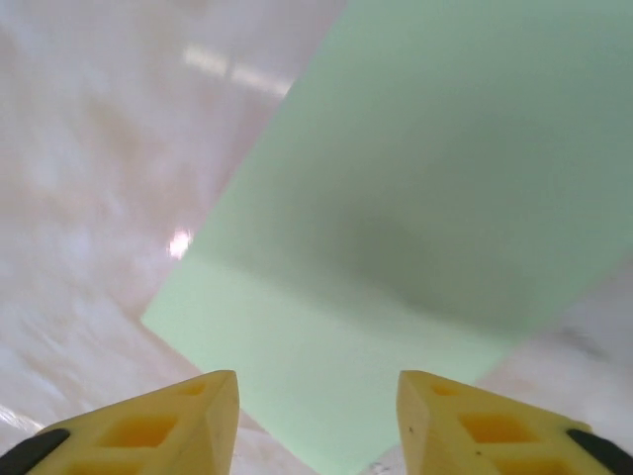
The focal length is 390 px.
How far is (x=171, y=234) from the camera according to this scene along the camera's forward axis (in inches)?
4.93

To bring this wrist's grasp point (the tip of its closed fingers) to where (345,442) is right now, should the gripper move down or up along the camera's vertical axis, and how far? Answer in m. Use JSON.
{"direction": "down", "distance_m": 0.035}

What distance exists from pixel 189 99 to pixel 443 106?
7.0cm

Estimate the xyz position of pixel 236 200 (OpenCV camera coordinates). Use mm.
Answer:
(-24, -12, 117)

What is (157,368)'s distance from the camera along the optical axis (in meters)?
0.14

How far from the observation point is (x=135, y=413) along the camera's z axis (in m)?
0.07

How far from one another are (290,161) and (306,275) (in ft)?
0.11

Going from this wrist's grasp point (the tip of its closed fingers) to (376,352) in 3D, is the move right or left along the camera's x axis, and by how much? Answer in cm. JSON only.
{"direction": "right", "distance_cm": 1.8}

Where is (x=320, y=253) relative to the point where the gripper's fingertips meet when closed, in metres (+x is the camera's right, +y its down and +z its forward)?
(0.001, -0.032, 0.024)

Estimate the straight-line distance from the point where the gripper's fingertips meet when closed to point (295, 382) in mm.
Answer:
42

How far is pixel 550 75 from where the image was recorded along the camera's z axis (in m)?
0.09

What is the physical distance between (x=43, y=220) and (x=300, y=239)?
0.09 metres

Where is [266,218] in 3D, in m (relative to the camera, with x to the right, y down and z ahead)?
(-0.015, -0.007, 0.117)

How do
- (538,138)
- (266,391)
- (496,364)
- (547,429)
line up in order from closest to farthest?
(547,429)
(538,138)
(496,364)
(266,391)

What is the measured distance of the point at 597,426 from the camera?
0.12 m

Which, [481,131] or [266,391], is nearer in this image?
[481,131]

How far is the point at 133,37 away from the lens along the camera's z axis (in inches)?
4.30

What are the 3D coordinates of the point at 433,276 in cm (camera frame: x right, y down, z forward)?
(3.4, 1.0, 11.2)

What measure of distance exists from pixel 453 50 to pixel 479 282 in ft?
0.20

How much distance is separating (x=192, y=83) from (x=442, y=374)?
11.4 cm

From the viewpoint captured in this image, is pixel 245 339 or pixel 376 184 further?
pixel 245 339

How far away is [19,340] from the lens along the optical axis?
0.15 m

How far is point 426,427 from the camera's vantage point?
7.1cm

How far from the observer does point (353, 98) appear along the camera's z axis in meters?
0.10

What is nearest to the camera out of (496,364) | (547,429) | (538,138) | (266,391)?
(547,429)

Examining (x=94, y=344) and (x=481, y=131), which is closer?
(x=481, y=131)

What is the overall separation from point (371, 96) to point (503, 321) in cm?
7.3
